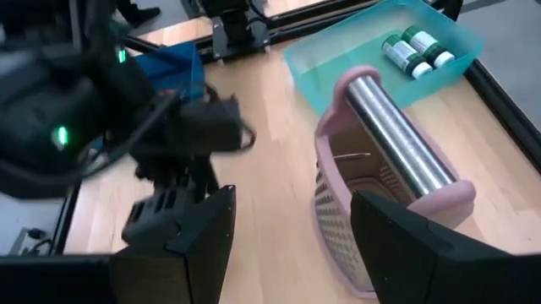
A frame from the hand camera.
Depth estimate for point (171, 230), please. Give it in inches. Depth: 2.7 inches.
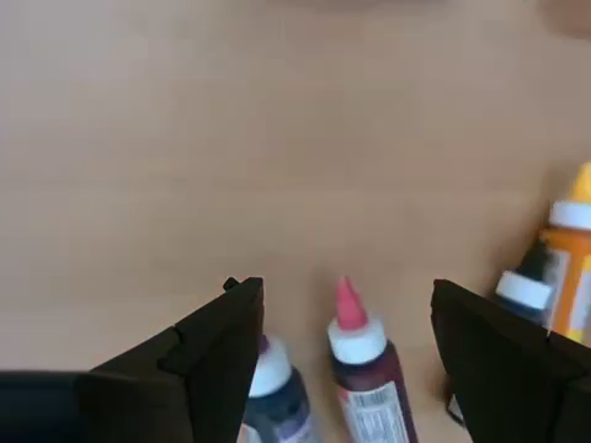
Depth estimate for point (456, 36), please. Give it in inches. Depth: 8.2 inches.
